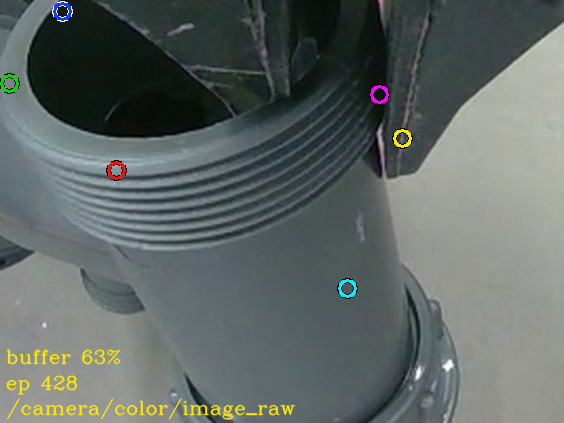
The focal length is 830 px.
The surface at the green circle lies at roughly 12.3 centimetres from the camera.
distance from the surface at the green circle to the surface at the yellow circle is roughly 5.8 centimetres
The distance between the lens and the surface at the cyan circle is 13.9 centimetres.
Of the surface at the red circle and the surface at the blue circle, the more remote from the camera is the surface at the blue circle.
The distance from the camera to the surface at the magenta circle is 11.5 centimetres.
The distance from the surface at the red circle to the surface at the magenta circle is 3.7 centimetres.
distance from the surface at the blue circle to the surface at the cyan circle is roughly 6.4 centimetres
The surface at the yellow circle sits 12.5 centimetres from the camera.
